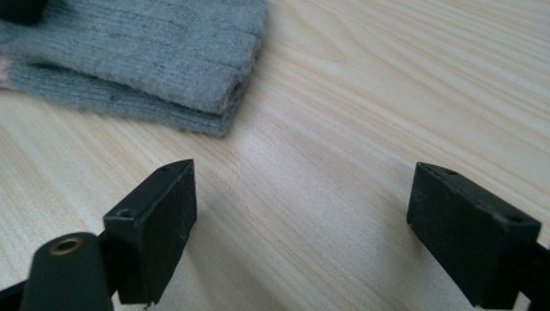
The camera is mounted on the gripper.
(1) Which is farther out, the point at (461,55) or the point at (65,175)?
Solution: point at (461,55)
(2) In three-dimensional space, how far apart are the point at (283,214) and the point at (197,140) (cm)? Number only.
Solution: 4.8
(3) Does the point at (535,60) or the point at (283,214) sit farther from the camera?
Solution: point at (535,60)
